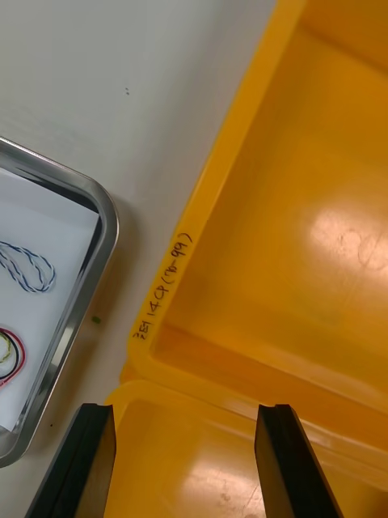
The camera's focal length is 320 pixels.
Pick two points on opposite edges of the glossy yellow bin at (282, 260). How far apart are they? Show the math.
Physical size: about 24.2 cm
Edges: (254, 57), (254, 417)
Size in pixels = 417 - 57 = 360 px
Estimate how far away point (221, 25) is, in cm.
24.9
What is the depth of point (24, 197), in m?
0.258
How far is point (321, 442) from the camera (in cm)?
23.4
